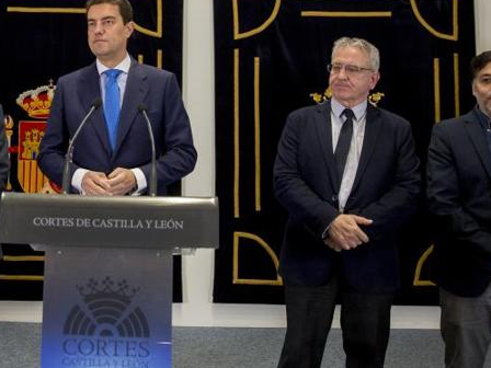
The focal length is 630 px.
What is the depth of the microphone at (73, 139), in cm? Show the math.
Edges: (96, 99), (64, 194)
Real size parallel to the image plane ≈ 29.0 cm
Size in the image = √((96 − 64)² + (194 − 99)²) = 100 px
Distance = focal length × real size / size in the image = 630 × 29.0 / 100 = 182.7 cm
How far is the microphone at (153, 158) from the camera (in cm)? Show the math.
Edges: (145, 108), (154, 196)
Real size parallel to the image plane ≈ 25.3 cm
Size in the image = √((154 − 145)² + (196 − 108)²) = 88 px
Distance = focal length × real size / size in the image = 630 × 25.3 / 88 = 181.1 cm
